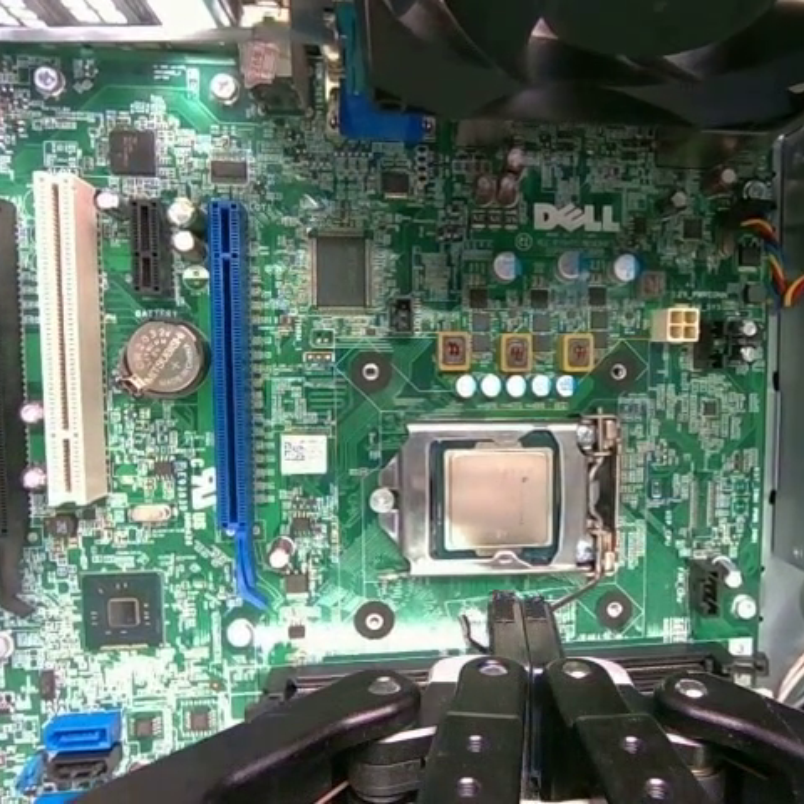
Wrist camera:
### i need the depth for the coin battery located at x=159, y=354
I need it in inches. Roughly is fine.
7 in.

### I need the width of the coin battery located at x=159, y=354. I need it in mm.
23 mm.

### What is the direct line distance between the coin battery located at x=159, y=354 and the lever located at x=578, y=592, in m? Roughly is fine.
0.14 m.

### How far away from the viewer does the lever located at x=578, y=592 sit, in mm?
209 mm.

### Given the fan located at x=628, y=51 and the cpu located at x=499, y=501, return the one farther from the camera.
The cpu.

